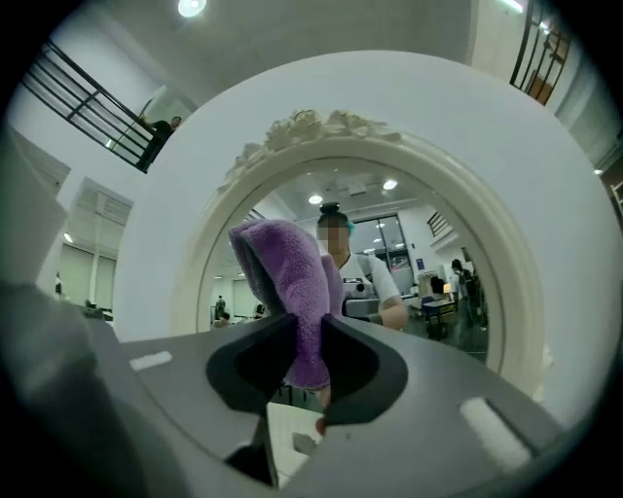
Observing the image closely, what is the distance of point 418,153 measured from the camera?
142 mm

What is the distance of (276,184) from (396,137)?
20.7 cm

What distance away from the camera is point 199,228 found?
227 mm

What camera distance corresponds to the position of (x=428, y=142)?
5.57 inches

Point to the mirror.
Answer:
(439, 291)

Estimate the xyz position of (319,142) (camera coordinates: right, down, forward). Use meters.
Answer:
(0.013, -0.156, 0.198)

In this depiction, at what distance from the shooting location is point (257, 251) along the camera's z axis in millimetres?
113

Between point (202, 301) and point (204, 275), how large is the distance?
50 millimetres

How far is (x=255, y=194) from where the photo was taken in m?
0.250

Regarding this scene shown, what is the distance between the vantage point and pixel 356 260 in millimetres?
675

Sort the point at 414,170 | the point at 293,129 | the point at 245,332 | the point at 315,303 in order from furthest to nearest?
1. the point at 293,129
2. the point at 414,170
3. the point at 315,303
4. the point at 245,332

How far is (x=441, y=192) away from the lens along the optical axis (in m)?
0.142

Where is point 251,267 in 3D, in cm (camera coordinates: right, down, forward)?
(-5.1, 2.0, 11.8)

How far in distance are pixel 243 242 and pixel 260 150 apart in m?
0.194

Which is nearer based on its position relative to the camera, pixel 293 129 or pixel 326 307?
pixel 326 307

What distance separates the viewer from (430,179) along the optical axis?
14.5 centimetres

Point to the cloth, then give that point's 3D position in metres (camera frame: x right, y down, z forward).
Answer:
(291,283), at (-0.015, 0.030, 0.109)

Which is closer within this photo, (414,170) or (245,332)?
(245,332)

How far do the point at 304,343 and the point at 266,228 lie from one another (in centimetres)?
9.3
